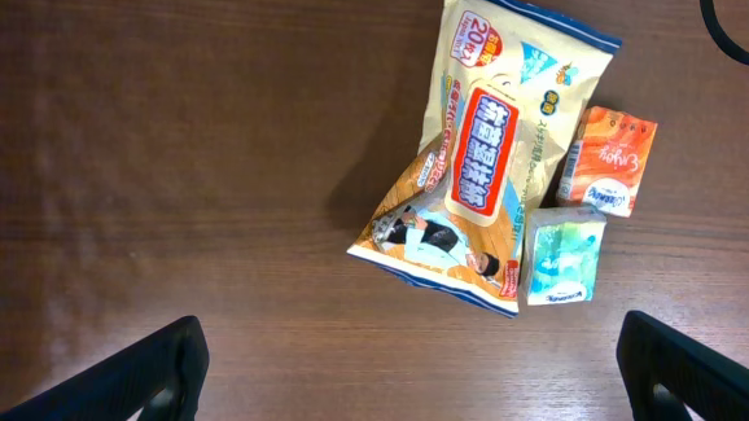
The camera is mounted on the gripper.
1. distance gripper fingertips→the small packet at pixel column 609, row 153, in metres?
0.27
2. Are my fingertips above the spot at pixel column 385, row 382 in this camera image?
yes
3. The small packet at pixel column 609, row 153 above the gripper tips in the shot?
yes
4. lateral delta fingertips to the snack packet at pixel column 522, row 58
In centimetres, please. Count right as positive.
8
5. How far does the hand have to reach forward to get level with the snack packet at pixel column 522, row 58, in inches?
9
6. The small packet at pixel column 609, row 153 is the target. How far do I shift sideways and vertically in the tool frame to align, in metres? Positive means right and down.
[0.14, 0.04]
